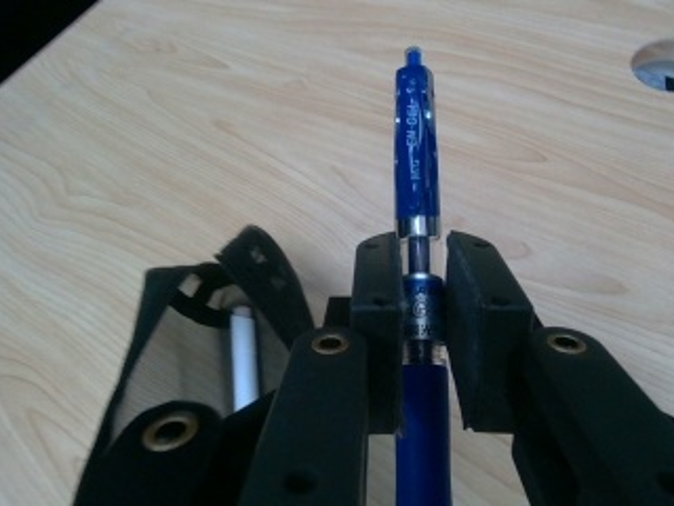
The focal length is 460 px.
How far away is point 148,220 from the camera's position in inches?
13.20

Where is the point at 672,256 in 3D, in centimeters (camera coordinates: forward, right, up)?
(21.9, 17.2, -0.2)

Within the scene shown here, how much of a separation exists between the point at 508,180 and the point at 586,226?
2.07 inches

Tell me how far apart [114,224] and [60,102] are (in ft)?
0.600

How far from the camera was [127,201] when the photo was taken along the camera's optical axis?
351mm

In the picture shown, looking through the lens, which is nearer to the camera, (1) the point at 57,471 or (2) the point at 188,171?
(1) the point at 57,471

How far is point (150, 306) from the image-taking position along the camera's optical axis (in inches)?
8.33

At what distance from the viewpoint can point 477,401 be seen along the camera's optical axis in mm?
76

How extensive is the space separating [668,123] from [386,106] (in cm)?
17.9

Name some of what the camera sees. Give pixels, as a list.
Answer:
- blue pen (418,135)

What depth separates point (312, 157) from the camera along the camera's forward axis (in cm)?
32.2

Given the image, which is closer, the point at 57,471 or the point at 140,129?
the point at 57,471

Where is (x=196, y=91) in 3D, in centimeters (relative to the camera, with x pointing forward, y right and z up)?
(39.5, -11.7, 13.6)

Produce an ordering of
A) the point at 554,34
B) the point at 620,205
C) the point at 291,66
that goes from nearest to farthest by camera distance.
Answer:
1. the point at 620,205
2. the point at 554,34
3. the point at 291,66

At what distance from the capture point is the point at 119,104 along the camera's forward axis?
41.6cm

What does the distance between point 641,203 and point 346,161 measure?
18.0cm

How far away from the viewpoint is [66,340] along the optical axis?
0.304 m

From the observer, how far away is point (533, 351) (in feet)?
0.221
